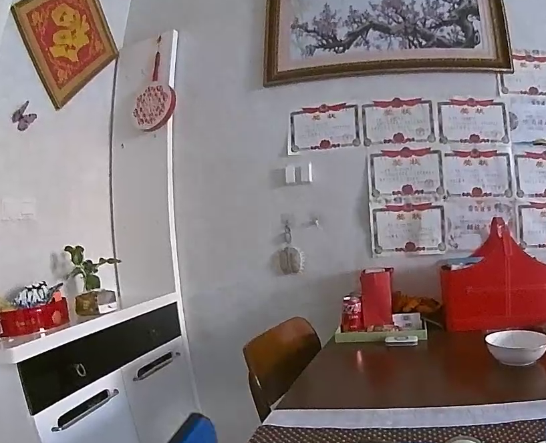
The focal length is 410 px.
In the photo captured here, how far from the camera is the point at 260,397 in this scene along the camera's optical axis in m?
1.004

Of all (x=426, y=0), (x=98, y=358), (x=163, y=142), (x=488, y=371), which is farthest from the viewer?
(x=163, y=142)

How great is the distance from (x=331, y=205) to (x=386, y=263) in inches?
12.32

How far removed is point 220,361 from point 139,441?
0.544 meters

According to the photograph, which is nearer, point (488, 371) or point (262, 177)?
point (488, 371)

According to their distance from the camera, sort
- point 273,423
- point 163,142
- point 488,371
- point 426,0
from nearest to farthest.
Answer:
1. point 273,423
2. point 488,371
3. point 426,0
4. point 163,142

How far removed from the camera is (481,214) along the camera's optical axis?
141.6 cm

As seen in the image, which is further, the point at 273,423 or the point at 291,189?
the point at 291,189

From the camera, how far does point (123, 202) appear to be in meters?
1.901

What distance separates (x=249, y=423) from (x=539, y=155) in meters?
1.699

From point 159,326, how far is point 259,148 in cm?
83.4

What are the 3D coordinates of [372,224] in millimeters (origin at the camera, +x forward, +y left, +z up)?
(1552, -380, -9)

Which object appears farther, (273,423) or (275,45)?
(275,45)

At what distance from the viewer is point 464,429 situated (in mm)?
587

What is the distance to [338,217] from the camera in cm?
159.6

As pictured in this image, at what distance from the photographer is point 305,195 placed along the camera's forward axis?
5.387 ft

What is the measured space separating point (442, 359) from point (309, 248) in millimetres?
755

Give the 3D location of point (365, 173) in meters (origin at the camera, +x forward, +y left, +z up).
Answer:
(1.565, -0.350, 0.189)

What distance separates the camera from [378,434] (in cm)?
63.0

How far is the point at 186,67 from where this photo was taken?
184.2 centimetres

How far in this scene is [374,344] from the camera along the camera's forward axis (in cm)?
120.5

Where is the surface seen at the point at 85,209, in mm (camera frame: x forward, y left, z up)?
(1753, 868, 88)

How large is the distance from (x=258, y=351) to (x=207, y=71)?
4.251 feet
